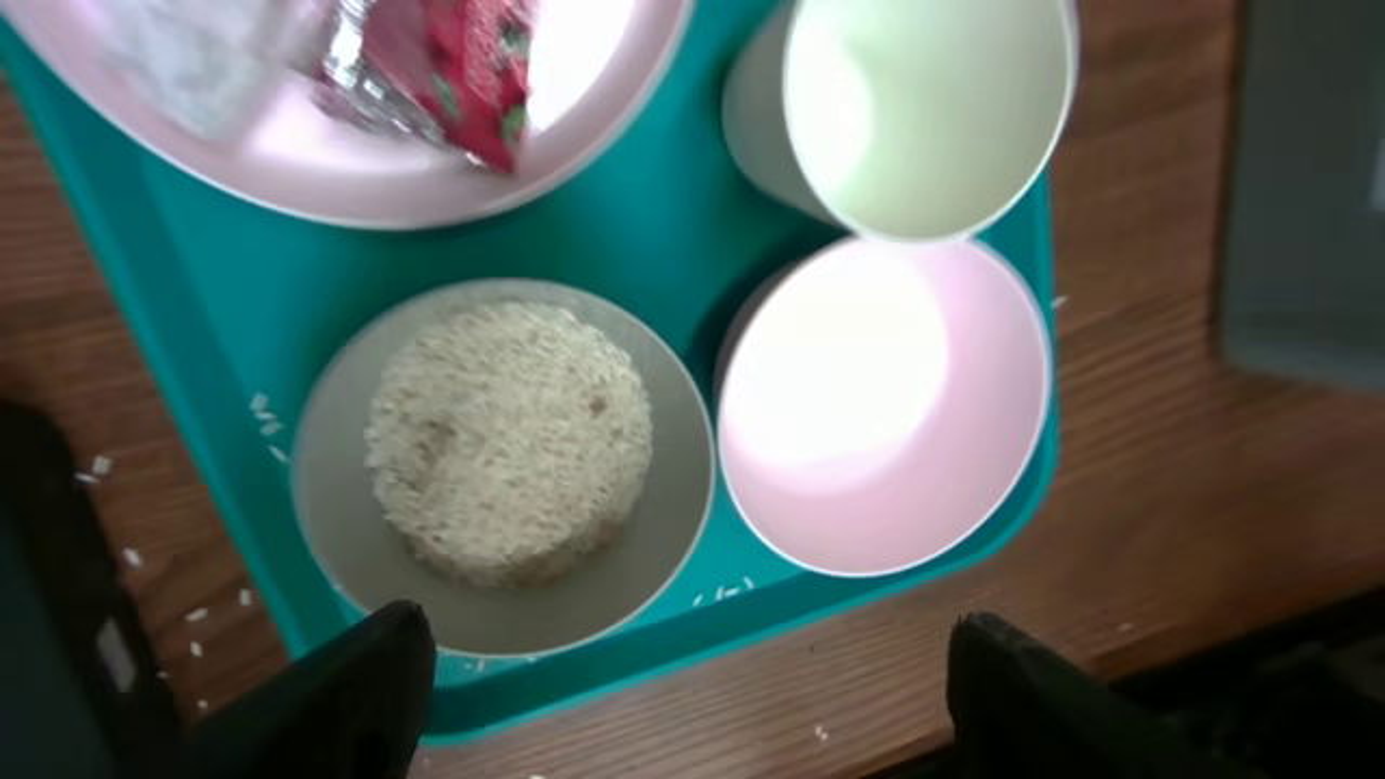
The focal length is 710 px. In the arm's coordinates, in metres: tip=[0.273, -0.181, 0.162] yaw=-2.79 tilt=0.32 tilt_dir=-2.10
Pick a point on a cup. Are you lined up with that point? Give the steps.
Cup: pixel (897, 98)
Where the gripper would land: (581, 379)
Offset right in the picture ~ 0.103 m
Offset up in the picture ~ 0.092 m
Picture right, in the arm's axes = (cos(yaw), sin(yaw)) = (cos(-2.79), sin(-2.79)) = (-0.939, -0.344)
Picture up, in the arm's axes = (-sin(yaw), cos(yaw)) = (0.344, -0.939)
Move = offset right * picture right + offset up * picture up = 0.103 * (-0.939, -0.344) + 0.092 * (0.344, -0.939) = (-0.065, -0.122) m
Target = tip + move = (0.273, -0.181) + (-0.065, -0.122) = (0.208, -0.303) m
Distance to move = sqrt((-0.065)**2 + (-0.122)**2) = 0.138 m
Lined up (within 0.02 m)? 0.138 >= 0.02, so no
